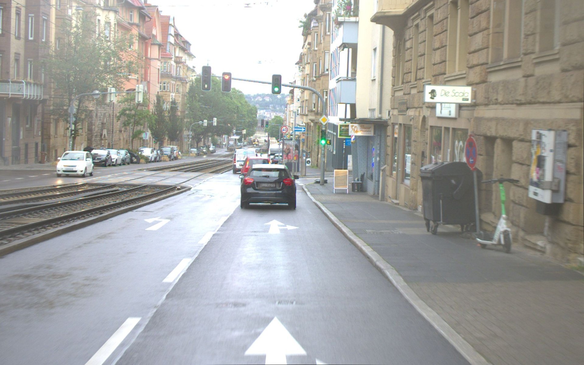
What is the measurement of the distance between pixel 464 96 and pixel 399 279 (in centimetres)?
963

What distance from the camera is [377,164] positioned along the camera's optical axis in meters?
48.4

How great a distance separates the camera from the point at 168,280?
41.9 feet

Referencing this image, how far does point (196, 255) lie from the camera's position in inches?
634

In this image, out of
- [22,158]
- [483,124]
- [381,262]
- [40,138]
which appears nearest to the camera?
[381,262]

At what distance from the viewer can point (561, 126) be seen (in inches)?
607

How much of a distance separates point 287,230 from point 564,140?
8.72m

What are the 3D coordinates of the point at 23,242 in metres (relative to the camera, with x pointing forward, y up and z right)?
(16.85, -1.02, -4.30)

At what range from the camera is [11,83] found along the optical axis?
70804 millimetres

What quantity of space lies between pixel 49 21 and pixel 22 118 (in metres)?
8.05

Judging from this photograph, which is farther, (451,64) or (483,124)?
(451,64)

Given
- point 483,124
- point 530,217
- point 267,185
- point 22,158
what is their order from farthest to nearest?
1. point 22,158
2. point 267,185
3. point 483,124
4. point 530,217

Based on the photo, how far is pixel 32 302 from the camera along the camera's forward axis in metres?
10.7

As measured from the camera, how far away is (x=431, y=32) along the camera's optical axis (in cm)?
3065

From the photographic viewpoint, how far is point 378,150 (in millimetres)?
48327

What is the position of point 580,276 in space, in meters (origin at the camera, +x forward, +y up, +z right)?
(12.90, -1.21, 3.59)

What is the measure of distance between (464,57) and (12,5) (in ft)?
171

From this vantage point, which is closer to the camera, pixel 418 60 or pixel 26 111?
pixel 418 60

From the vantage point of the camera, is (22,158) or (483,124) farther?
(22,158)

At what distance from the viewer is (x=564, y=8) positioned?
16762mm

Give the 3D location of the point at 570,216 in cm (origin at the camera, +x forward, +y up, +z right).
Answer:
(1490, -54, 400)

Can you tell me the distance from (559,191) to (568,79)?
73.5 inches

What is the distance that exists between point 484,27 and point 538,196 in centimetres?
644
